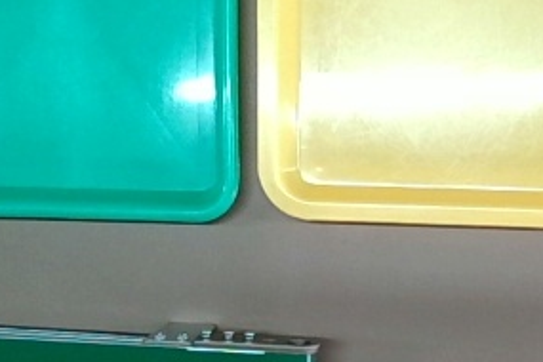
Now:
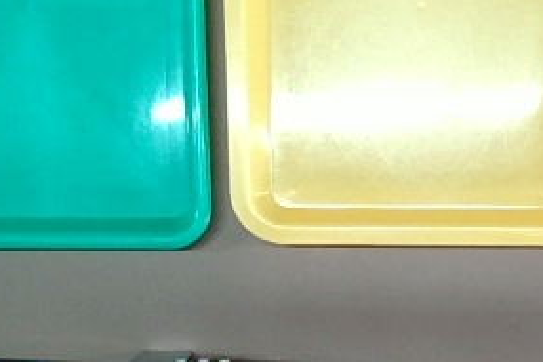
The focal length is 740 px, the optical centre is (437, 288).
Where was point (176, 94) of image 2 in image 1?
[206, 68]
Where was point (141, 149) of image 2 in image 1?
[170, 122]
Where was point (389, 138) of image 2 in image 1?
[416, 117]
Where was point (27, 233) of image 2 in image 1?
[55, 203]
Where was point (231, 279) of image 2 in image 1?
[255, 254]
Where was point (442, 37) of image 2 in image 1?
[472, 18]
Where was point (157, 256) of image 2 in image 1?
[182, 229]
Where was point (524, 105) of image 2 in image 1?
out of view
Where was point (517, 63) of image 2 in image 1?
out of view
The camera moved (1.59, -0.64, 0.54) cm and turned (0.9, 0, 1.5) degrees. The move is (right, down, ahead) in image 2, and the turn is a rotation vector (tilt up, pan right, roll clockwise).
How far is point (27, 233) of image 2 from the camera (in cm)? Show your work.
Match in image 1: (55, 203)
Lens distortion: small
Corrected for the turn = (55, 203) rotated by (-0.9, 0, -1.5) degrees = (54, 225)
Shift in x = 54 - 27 = 27 px
Pixels from centre = 54 - 437 = -383 px
Depth = (focal length * move right - pixels from centre * move ahead) / shift = (740 * 1.59 - (-383) * 0.54) / 27 = (1176.6 - (-206.82)) / 27 = 1383.42 / 27 = 51.2 cm
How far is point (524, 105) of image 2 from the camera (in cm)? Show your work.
Match in image 1: out of view, so can't triangulate
Depth by eye: about 53.2 cm
